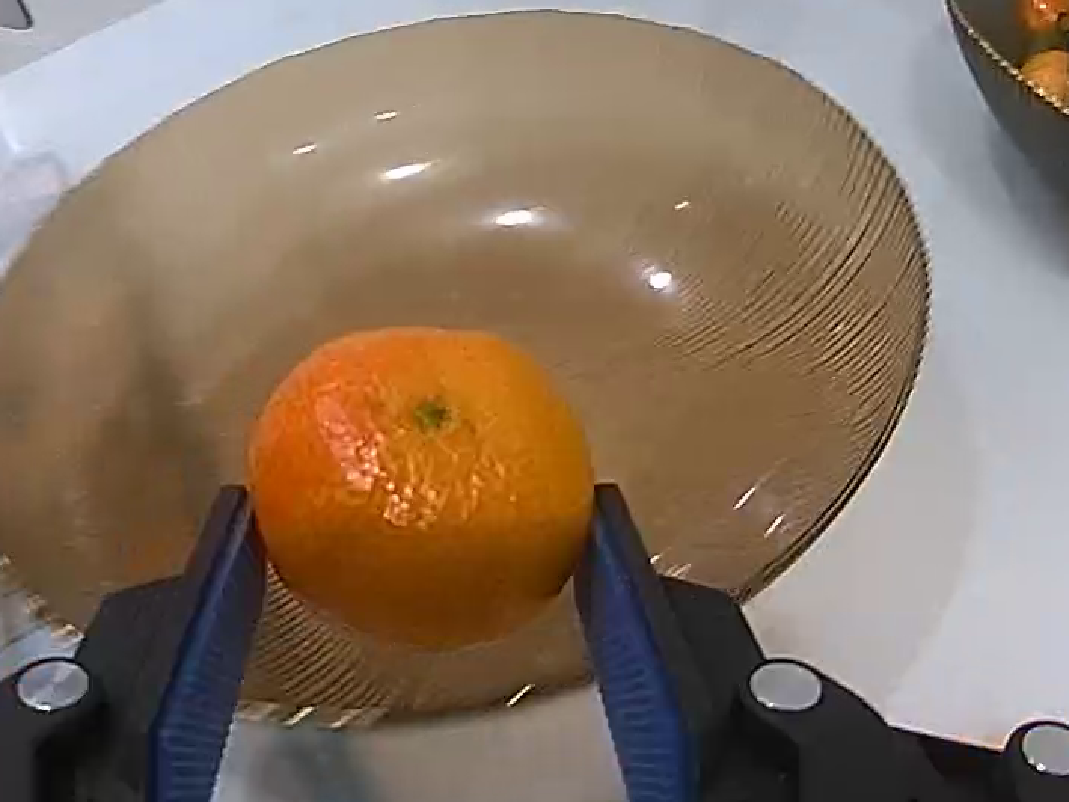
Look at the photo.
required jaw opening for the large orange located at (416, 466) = 4.2 cm
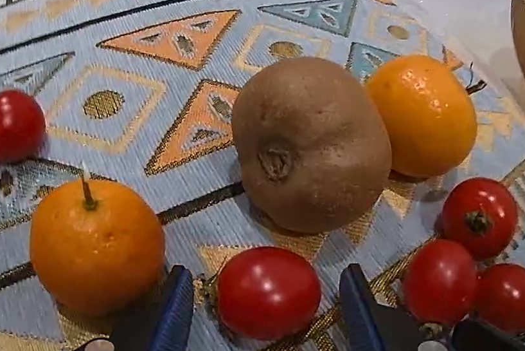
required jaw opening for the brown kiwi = 5.0 cm
